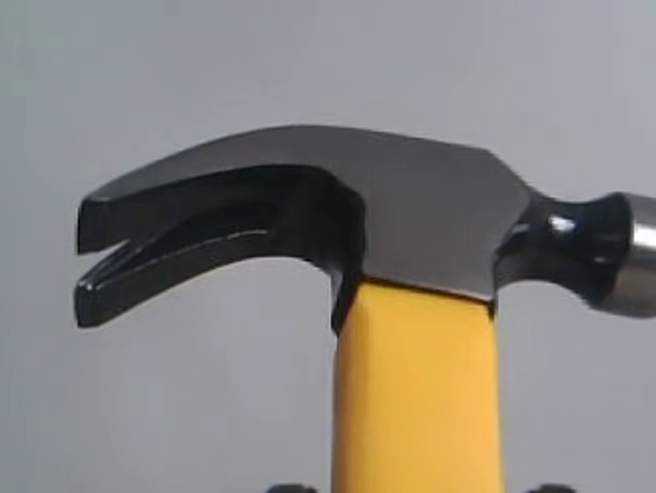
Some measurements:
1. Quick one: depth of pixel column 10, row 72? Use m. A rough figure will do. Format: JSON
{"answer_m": 0.75}
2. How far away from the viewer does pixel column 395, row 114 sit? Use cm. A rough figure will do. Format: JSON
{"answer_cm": 57}
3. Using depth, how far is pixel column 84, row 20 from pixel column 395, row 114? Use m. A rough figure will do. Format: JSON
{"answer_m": 0.26}
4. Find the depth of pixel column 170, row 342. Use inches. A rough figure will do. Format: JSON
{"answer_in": 28}
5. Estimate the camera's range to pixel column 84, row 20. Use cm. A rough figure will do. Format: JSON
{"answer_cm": 70}
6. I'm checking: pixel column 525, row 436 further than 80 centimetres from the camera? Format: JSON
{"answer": false}
